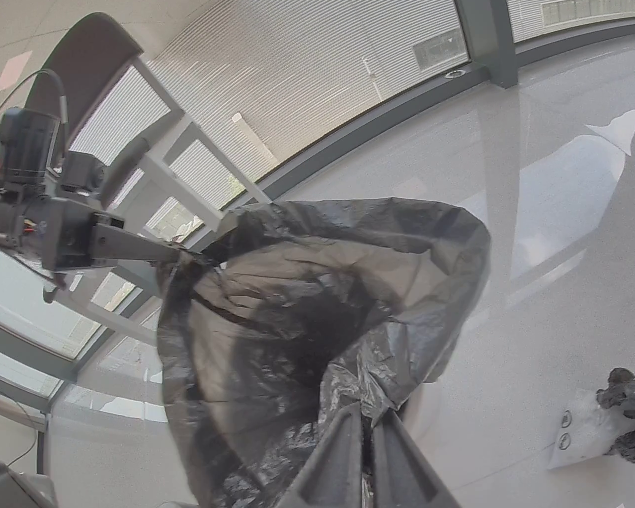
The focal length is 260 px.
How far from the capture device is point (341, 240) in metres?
0.167

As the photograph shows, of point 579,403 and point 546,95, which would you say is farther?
point 546,95

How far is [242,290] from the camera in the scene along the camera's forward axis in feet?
0.620

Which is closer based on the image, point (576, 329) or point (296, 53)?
point (576, 329)

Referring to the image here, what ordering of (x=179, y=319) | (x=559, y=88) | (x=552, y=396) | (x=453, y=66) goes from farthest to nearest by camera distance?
(x=453, y=66) → (x=559, y=88) → (x=552, y=396) → (x=179, y=319)

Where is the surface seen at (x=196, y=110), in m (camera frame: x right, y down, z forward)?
(-0.391, -0.445, 0.728)

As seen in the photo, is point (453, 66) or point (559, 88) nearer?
point (559, 88)

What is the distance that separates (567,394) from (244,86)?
1.032m

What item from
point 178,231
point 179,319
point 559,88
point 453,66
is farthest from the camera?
point 178,231

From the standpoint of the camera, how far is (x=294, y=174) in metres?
0.845

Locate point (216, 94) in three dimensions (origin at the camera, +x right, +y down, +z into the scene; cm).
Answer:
(-32.1, -48.4, 71.0)

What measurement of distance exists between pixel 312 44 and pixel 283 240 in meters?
0.763

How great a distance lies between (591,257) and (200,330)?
1.798ft

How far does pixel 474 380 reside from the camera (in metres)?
0.310

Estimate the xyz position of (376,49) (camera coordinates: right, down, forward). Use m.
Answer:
(0.156, -0.640, 0.665)

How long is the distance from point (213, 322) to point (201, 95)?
31.31 inches

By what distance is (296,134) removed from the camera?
0.847m

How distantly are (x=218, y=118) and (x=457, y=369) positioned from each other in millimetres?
920

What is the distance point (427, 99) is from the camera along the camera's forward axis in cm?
70.3

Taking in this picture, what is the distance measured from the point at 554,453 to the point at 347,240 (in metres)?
0.401

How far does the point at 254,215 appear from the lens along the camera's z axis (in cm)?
17.9

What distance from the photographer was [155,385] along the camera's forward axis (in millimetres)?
754

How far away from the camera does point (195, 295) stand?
0.185m
